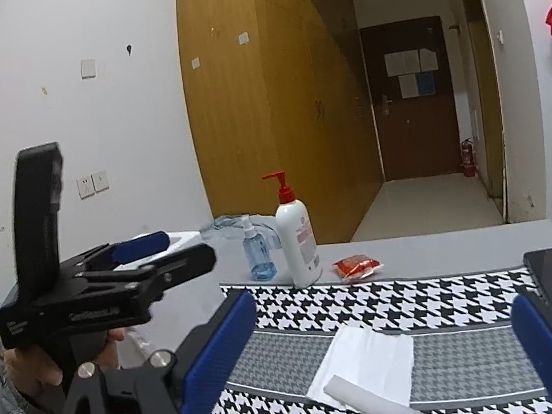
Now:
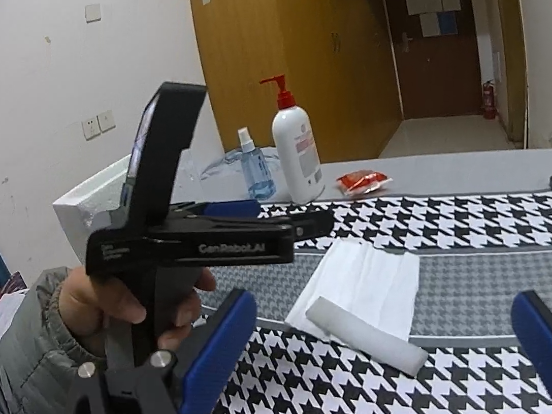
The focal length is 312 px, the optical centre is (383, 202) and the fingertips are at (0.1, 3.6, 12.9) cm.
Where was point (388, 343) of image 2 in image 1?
[394, 409]
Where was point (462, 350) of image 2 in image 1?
[452, 410]
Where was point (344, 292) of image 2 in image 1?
[353, 370]
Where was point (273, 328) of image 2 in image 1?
[295, 401]
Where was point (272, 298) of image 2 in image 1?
[290, 376]
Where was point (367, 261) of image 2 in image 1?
[370, 343]
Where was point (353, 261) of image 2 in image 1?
[358, 344]
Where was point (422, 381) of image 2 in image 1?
out of view
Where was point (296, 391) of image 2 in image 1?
out of view
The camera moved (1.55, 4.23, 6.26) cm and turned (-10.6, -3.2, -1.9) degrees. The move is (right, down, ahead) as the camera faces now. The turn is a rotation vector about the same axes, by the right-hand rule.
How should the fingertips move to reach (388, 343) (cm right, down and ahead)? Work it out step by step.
Match in image 1: (394, 409)
Lens distortion: significant, but it mostly cancels in the depth
With the camera's turn undone = (394, 409) rotated by (10.6, 3.2, 1.9) degrees = (404, 335)
Shift in x = 404 - 388 = 16 px
Pixels from centre = 404 - 383 = 21 px
Depth = (focal length * move right - pixels from centre * move ahead) / shift = (312 * 1.55 - 21 * 6.26) / 16 = (483.6 - 131.46) / 16 = 352.14 / 16 = 22.0 cm
Right of the camera ~ 0.4 cm
Down from the camera ~ 10.8 cm
Offset = (right, down, depth) - fingertips = (0.4, 10.8, 22.0) - (0.1, 3.6, 12.9) = (0.3, 7.2, 9.1) cm
Is that point where the fingertips would close? no
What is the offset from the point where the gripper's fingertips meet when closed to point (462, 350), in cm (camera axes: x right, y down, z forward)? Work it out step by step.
Match in image 1: (452, 410)
Lens distortion: too large to triangulate
Depth ~ 21.0 cm
Right of the camera ~ 6.0 cm
Down from the camera ~ 11.1 cm
Offset = (right, down, depth) - fingertips = (6.0, 11.1, 21.0) - (0.1, 3.6, 12.9) = (5.9, 7.5, 8.1) cm
Is that point where the fingertips would close? no
